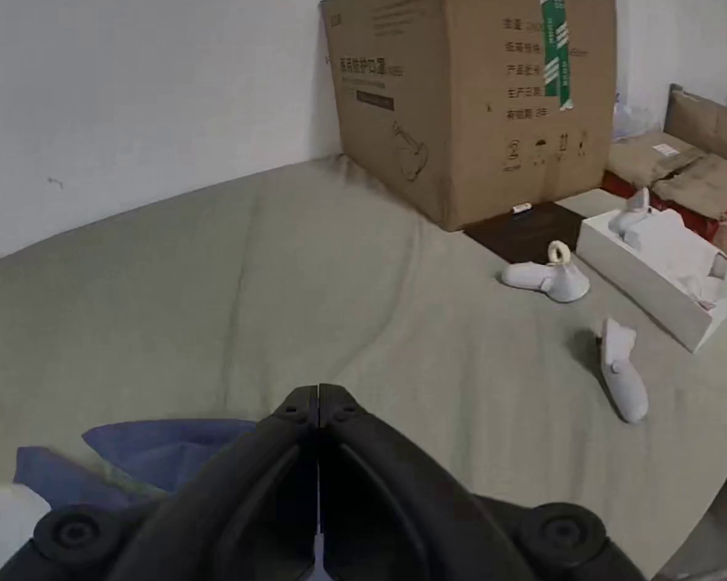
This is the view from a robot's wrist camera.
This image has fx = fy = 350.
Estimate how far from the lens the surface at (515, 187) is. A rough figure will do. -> 65 centimeters
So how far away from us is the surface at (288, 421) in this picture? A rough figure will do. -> 9 centimeters
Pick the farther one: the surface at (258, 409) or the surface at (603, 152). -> the surface at (603, 152)
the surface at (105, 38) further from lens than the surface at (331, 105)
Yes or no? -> no
